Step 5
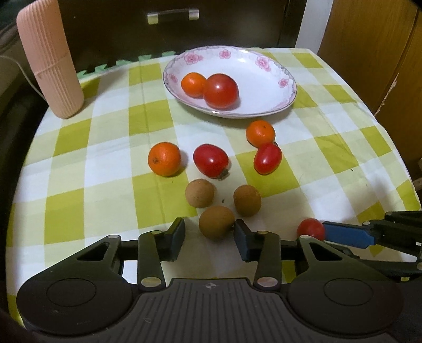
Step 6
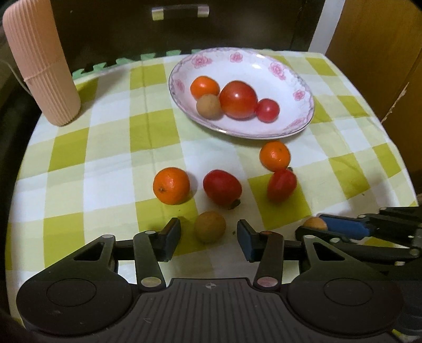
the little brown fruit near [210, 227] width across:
27 mm
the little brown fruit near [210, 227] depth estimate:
154 mm
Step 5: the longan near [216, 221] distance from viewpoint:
153 mm
